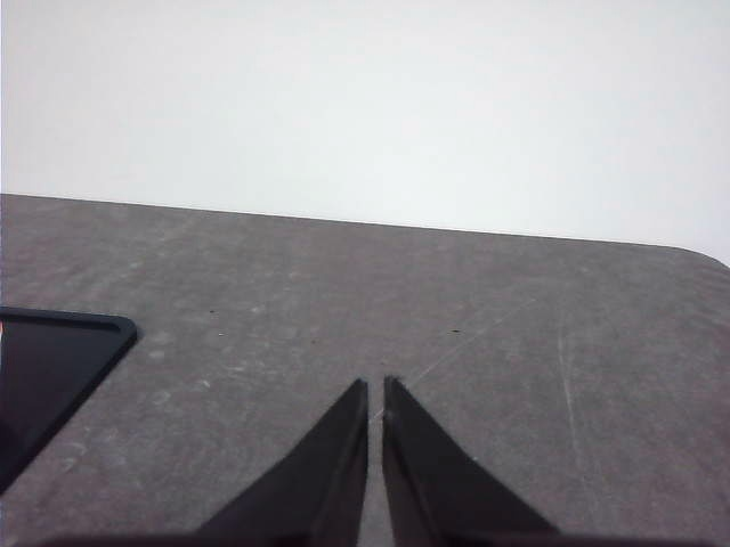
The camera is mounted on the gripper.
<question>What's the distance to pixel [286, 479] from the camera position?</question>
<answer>about 8.0 centimetres</answer>
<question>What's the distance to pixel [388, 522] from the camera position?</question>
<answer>about 28.0 centimetres</answer>
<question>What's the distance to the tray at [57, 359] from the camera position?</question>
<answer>about 38.6 centimetres</answer>
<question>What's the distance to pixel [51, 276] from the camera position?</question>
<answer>about 51.6 centimetres</answer>
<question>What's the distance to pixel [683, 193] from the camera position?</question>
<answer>about 70.6 centimetres</answer>
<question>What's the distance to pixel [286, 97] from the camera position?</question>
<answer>about 67.3 centimetres</answer>
